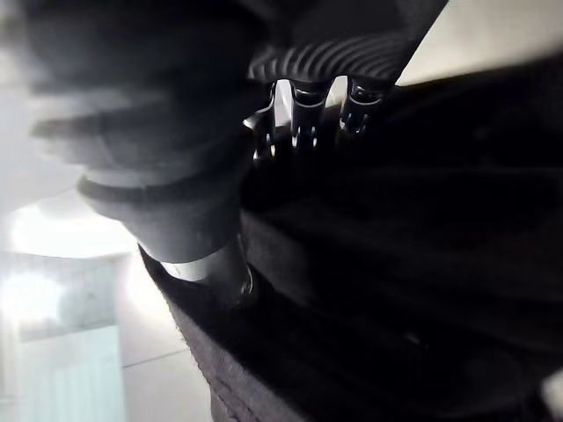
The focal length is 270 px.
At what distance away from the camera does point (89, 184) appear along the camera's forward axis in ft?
0.201

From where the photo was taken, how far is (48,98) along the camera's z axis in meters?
0.041

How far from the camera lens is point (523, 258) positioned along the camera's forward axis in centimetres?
9.9

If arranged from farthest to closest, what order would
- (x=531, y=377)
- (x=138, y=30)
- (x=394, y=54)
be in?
(x=531, y=377) > (x=394, y=54) > (x=138, y=30)

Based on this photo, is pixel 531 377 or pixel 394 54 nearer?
pixel 394 54

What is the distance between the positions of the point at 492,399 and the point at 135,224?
0.115m

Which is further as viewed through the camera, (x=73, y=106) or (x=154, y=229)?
(x=154, y=229)

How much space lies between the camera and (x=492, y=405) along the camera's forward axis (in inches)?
3.09

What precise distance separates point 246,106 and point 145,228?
40 mm

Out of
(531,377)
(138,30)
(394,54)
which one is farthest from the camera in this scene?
(531,377)

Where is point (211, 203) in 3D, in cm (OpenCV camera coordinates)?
(-1.6, -0.4, 6.5)

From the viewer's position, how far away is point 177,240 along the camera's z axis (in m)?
0.074

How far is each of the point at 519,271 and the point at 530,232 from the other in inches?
0.63

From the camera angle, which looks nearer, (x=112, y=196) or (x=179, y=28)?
(x=179, y=28)

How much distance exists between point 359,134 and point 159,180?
0.102m

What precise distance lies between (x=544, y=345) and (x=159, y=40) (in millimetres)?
138

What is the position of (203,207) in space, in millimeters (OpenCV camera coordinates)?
(-18, -4, 65)

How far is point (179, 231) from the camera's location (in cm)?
7.1

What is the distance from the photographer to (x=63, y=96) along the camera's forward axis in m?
0.041

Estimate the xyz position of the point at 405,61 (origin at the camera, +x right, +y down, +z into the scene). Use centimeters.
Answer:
(3.0, -3.7, 6.1)

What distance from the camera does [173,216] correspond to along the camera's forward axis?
0.216 ft

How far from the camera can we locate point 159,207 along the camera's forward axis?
63mm
